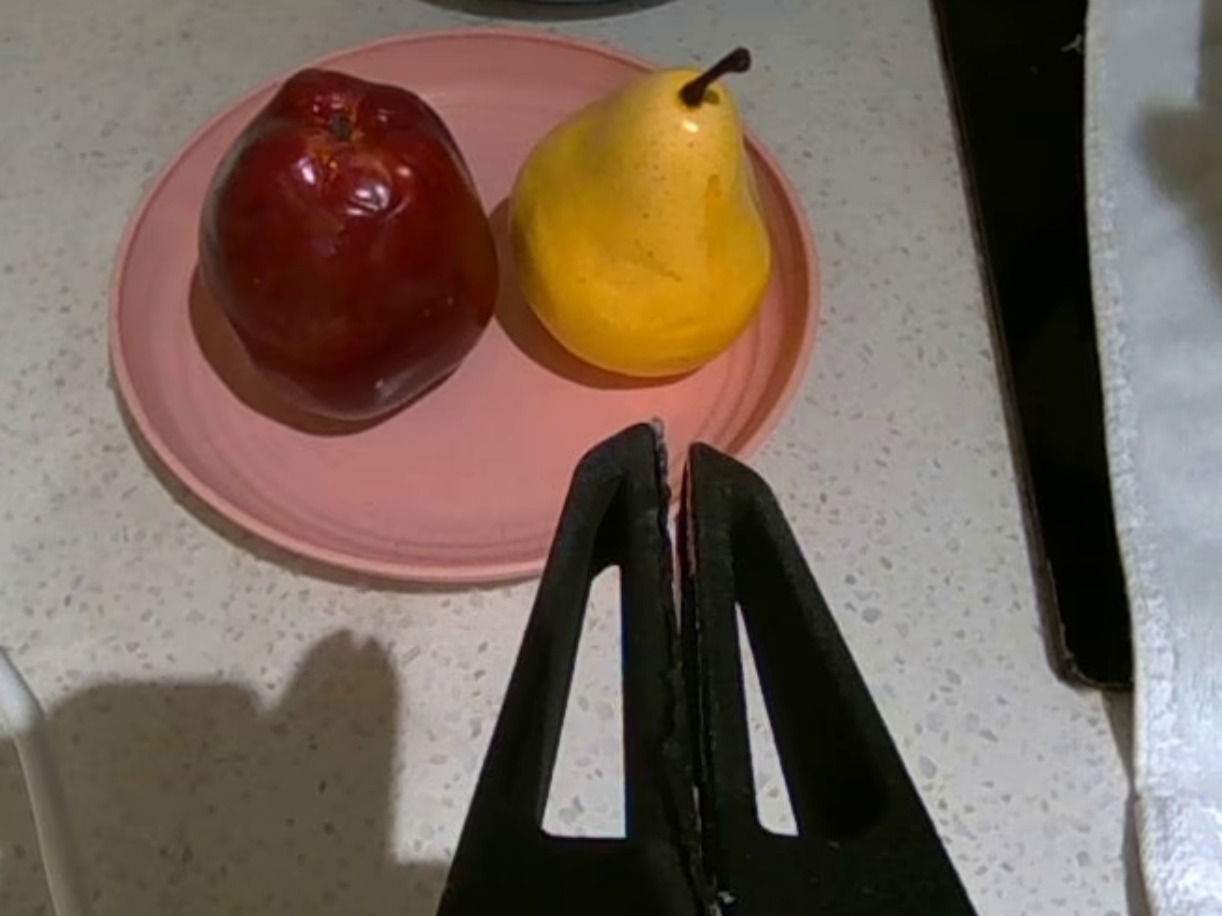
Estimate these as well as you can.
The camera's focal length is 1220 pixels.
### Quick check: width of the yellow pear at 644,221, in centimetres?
I'd estimate 6.3 centimetres.

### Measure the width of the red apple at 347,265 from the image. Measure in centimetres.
Around 7.2 centimetres across.

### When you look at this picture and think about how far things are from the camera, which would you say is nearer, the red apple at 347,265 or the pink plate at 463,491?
Closer: the red apple

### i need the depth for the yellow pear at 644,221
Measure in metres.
Depth: 0.286 metres.

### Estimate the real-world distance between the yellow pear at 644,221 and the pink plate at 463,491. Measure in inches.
Somewhere around 3.3 inches.

